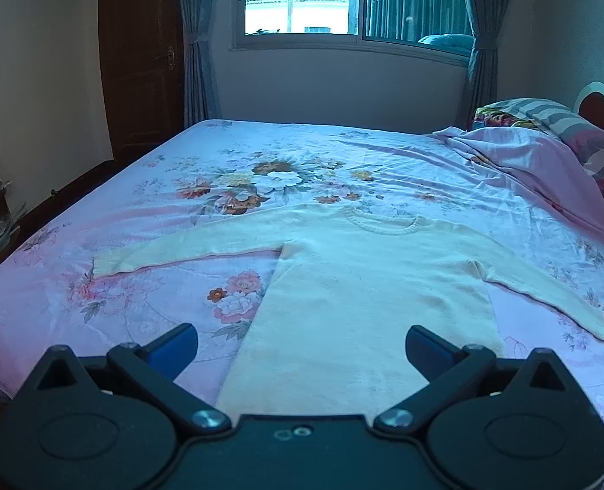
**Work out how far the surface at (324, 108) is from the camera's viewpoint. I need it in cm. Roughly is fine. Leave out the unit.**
205

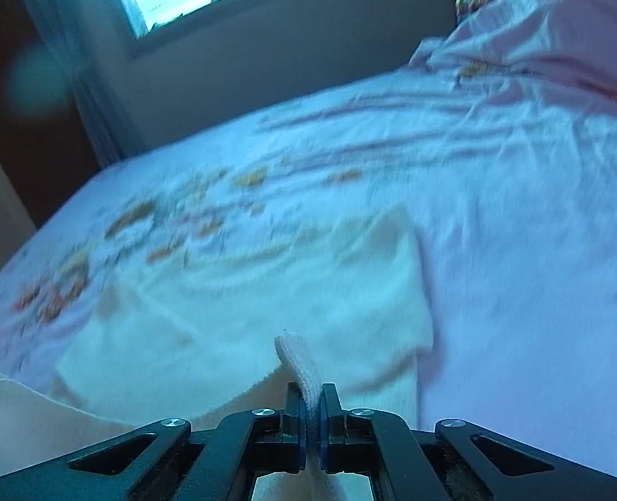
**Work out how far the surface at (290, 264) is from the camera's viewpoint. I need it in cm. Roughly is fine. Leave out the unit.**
42

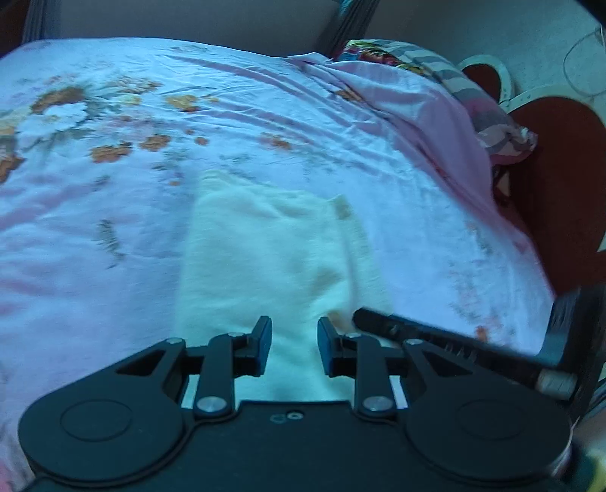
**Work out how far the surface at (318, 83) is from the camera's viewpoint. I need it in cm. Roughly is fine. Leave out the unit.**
80

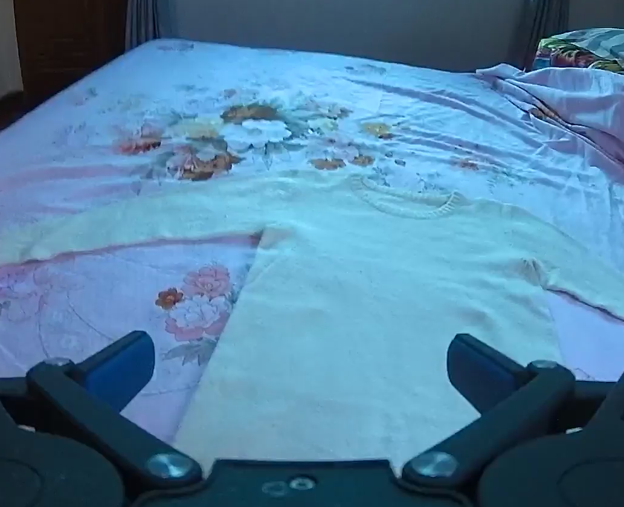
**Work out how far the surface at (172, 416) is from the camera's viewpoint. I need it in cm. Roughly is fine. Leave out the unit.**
37

